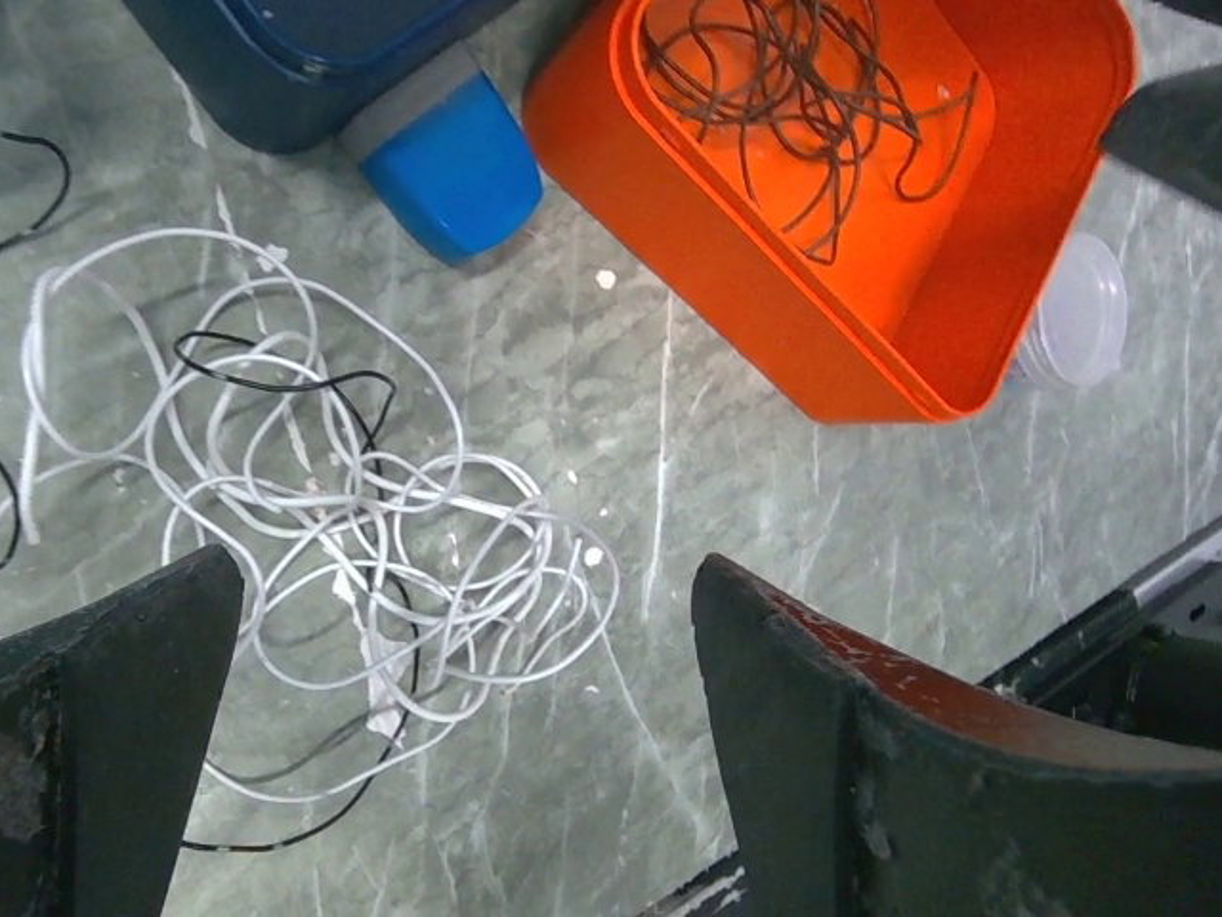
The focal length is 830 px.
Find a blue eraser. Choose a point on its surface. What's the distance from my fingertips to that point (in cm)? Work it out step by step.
Where the fingertips would meet: pixel (462, 560), depth ≈ 14.9 cm
Blue eraser: pixel (434, 142), depth ≈ 23.1 cm
Ahead = object depth − fingertip depth = 23.1 − 14.9 = 8.2 cm
Right of the fingertips ≈ -1.1 cm
Down from the fingertips ≈ -10.8 cm
Straight-line distance = √(ahead² + right² + down²) = √(8.2² + (-1.1)² + (-10.8)²) = 13.6 cm
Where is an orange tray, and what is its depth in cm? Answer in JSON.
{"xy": [839, 329], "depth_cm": 26.2}
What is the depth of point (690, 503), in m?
0.302
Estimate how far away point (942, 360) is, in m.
0.310
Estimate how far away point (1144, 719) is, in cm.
39.8
